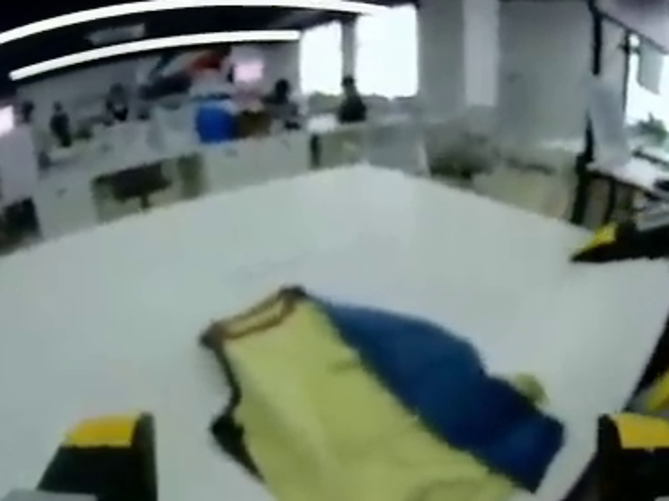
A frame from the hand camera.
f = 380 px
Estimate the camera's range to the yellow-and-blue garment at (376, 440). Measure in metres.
In this image, the depth of the yellow-and-blue garment at (376, 440) is roughly 0.331 metres.
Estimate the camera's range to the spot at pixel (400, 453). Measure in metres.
In this image, the depth of the spot at pixel (400, 453) is roughly 0.314 metres.
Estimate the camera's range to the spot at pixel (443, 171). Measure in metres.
In this image, the depth of the spot at pixel (443, 171) is roughly 3.514 metres.
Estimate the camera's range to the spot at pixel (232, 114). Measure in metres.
In this image, the depth of the spot at pixel (232, 114) is roughly 2.474 metres.
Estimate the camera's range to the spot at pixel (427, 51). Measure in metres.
In this image, the depth of the spot at pixel (427, 51) is roughly 4.093 metres.
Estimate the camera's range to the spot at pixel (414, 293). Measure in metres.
In this image, the depth of the spot at pixel (414, 293) is roughly 0.583 metres.
